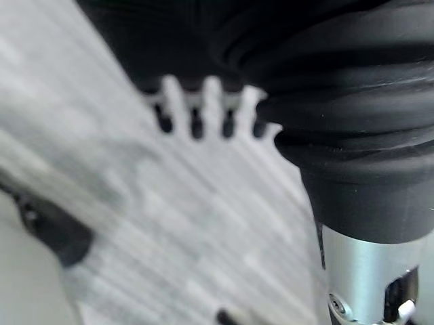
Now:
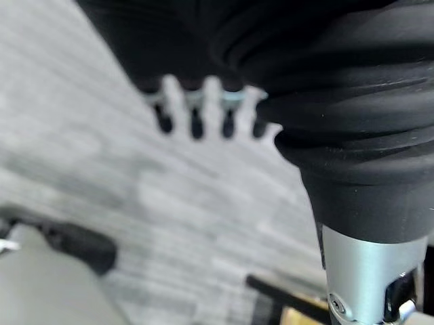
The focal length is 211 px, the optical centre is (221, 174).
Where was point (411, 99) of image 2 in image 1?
on the gripper
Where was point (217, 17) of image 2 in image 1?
on the gripper
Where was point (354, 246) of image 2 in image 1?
on the gripper
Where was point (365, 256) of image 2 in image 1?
on the gripper
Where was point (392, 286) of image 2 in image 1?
on the gripper
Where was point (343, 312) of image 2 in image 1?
on the gripper
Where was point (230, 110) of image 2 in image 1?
on the gripper
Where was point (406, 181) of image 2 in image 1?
on the gripper
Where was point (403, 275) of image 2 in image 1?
on the gripper
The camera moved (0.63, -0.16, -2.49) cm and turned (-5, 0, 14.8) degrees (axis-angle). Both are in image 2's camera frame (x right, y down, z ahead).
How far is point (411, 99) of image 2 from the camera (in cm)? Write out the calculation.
In image 1: it moves with the camera, so can't triangulate
Depth by eye ~ 5.3 cm
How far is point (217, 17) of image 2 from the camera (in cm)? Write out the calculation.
In image 1: it moves with the camera, so can't triangulate
Depth by eye ~ 6.9 cm
